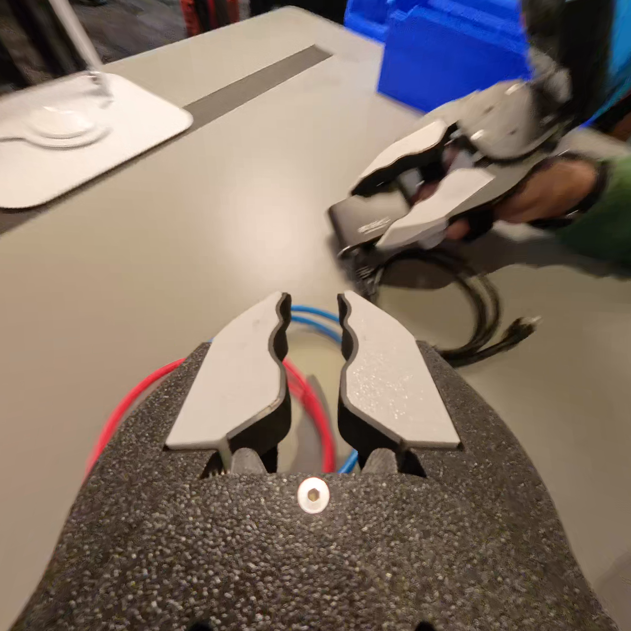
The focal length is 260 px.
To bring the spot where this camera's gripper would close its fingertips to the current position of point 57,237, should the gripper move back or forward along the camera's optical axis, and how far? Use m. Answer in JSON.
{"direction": "forward", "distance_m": 0.093}

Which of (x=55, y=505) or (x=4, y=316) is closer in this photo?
(x=55, y=505)

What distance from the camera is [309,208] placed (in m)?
0.29

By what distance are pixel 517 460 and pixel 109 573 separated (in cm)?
7.9

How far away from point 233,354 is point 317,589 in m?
0.06

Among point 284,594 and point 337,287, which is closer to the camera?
point 284,594

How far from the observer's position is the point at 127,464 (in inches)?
2.29

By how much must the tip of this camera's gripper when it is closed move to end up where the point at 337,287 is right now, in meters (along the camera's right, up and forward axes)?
(0.021, 0.017, 0.108)

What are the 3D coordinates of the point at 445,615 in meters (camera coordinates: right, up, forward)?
(0.018, -0.042, 0.037)

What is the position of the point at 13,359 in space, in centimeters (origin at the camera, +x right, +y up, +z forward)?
(-21.4, -3.1, 18.8)

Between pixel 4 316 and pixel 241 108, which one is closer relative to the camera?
pixel 4 316

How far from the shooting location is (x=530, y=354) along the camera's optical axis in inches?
9.58

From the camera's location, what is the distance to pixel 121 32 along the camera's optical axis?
2.21 meters

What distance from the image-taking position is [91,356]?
0.640ft

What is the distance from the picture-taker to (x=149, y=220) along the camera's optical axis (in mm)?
259

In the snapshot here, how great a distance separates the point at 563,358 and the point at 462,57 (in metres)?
0.40

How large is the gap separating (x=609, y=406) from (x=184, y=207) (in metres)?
0.44

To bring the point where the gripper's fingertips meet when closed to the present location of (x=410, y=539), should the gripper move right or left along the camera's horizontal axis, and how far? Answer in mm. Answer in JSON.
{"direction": "right", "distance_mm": 16}

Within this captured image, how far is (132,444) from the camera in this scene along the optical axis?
0.06m

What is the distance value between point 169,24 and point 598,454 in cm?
384.8

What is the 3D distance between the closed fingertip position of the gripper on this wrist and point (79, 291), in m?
0.21

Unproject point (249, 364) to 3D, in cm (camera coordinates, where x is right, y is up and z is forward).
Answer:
(-2.1, -1.6, 8.4)

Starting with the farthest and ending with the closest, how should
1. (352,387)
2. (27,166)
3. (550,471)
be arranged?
(27,166) → (550,471) → (352,387)

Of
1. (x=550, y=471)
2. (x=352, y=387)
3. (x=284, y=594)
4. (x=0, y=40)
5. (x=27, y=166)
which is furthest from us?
(x=0, y=40)

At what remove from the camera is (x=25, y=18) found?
45.74 inches

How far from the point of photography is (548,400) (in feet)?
0.74

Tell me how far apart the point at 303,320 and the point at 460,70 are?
425mm
